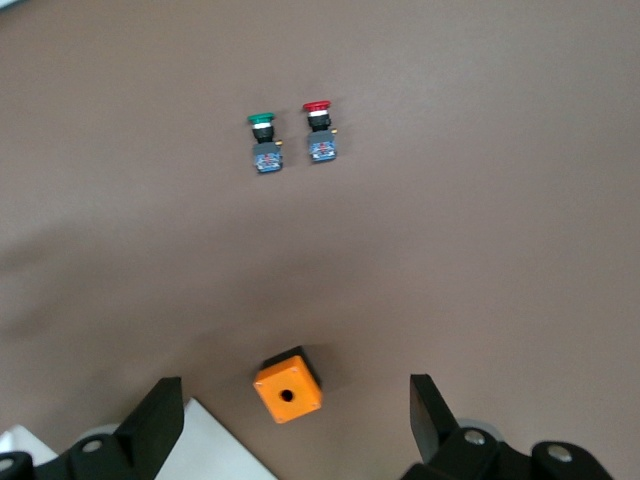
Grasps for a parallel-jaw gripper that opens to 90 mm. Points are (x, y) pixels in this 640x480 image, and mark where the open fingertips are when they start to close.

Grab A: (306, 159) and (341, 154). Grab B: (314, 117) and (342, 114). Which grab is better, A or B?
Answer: A

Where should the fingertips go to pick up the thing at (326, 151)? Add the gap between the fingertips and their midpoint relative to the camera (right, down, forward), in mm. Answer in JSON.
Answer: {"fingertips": [[302, 134], [343, 128]], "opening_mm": 57, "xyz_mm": [1, -152, 536]}

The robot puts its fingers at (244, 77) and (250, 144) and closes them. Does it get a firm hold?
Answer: No

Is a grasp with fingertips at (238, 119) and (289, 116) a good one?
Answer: Yes

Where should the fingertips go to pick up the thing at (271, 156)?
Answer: [[249, 145], [288, 140]]

